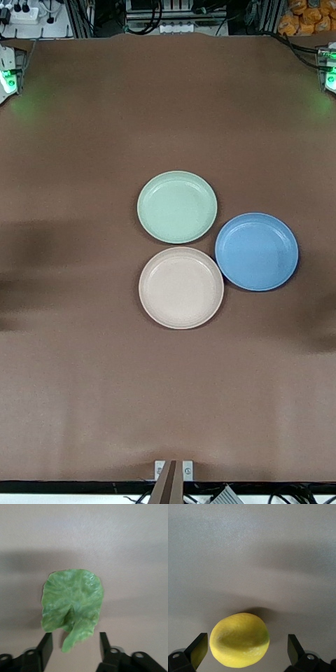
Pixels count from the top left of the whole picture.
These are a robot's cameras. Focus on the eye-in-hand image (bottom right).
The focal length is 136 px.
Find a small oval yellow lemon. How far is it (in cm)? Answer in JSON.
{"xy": [239, 640], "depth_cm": 14.5}
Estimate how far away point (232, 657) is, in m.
0.145
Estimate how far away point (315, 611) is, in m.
0.183
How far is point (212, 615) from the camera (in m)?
0.205
